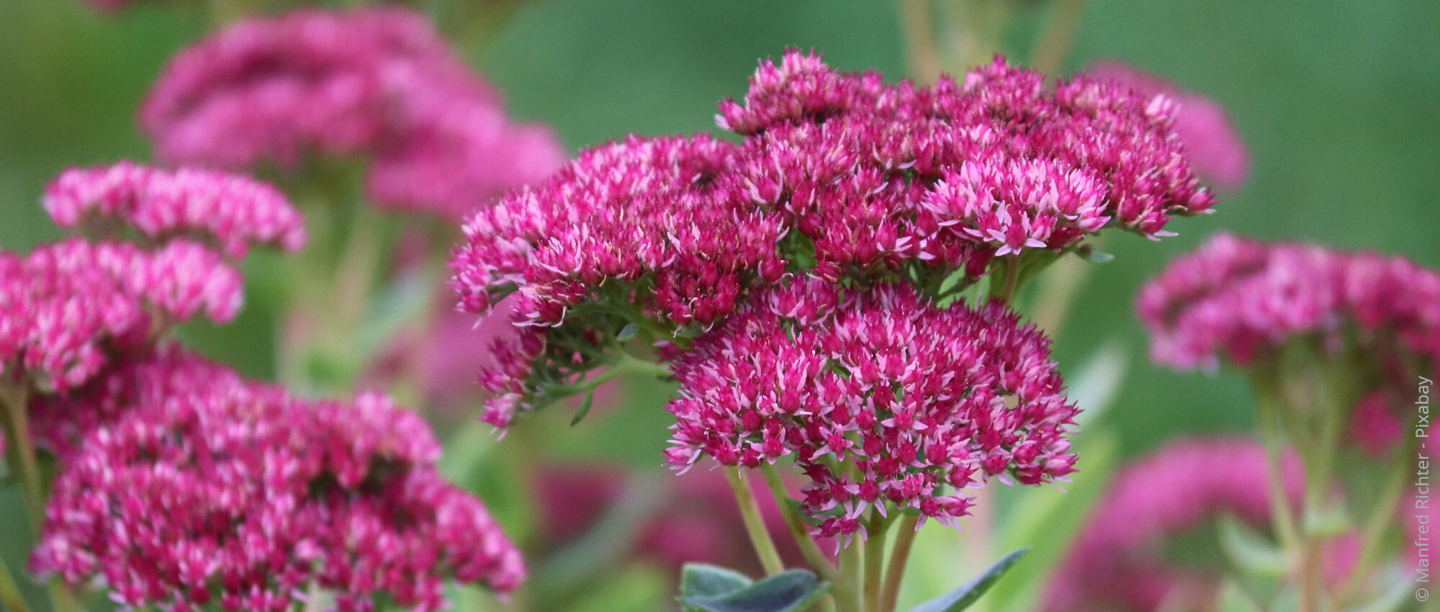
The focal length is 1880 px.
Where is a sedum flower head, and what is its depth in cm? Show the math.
Location: (813, 206)
Endpoints: (456, 286), (1171, 125)
Apparent size = sqrt((1171 - 456)^2 + (286 - 125)^2) = 733 px
Physical size: about 11.3 cm
Depth = focal length * physical size / apparent size = 1880 * 11.3 / 733 = 29.0 cm
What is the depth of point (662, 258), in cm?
28.2
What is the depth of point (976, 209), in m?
0.276
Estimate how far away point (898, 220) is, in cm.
28.5
